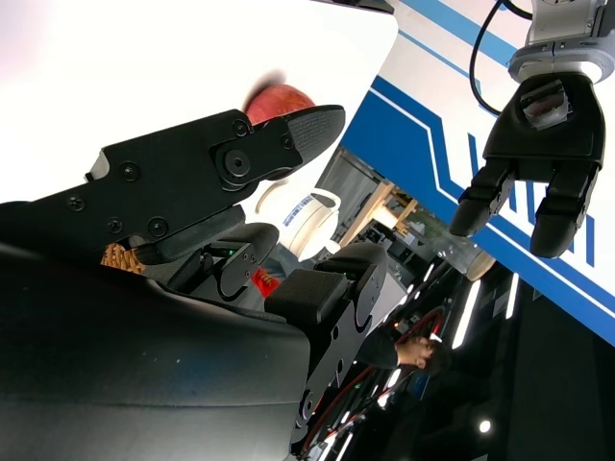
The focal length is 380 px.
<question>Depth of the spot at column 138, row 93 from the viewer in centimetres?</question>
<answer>25 centimeters</answer>
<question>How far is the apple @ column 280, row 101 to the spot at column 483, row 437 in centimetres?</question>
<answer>302 centimeters</answer>
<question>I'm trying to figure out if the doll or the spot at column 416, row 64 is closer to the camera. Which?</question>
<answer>I don't see the doll anywhere in the frame.</answer>
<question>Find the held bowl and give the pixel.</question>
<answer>I can't tell, because I don't see any held bowl.</answer>
